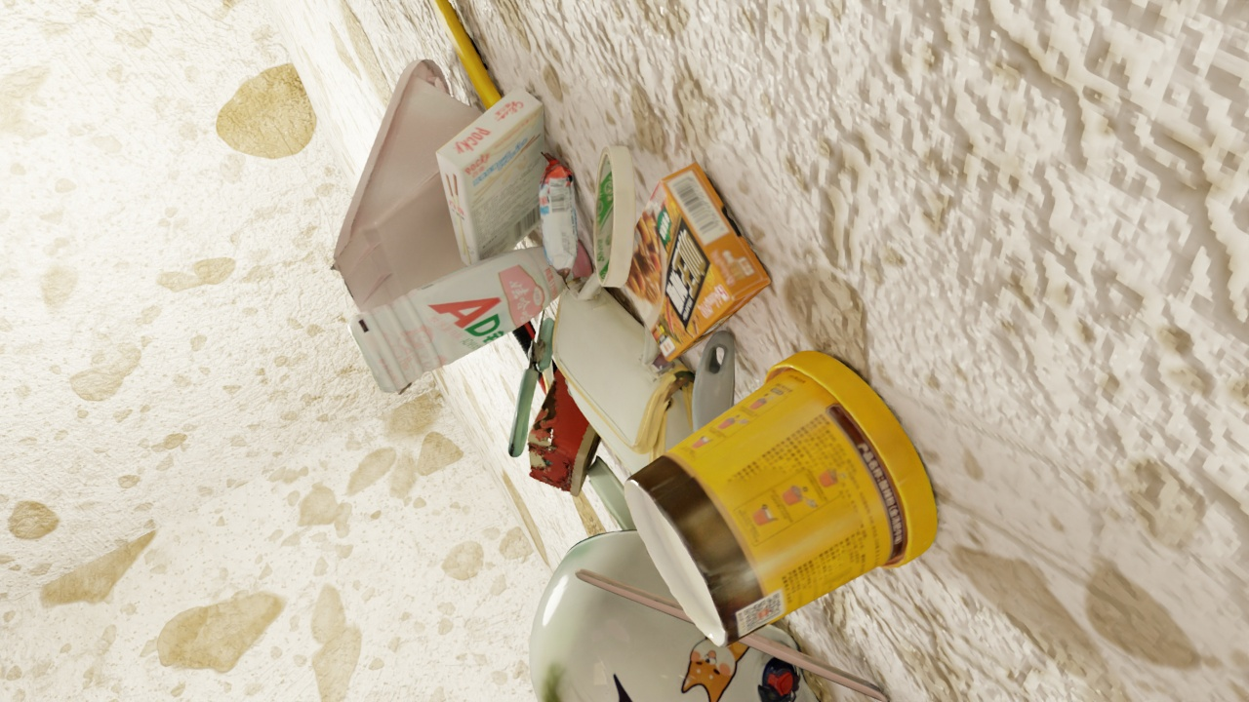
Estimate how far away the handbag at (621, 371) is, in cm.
69.0
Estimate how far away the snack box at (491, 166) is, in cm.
71.1
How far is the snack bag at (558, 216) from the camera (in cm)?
68.2
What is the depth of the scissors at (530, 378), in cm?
93.8
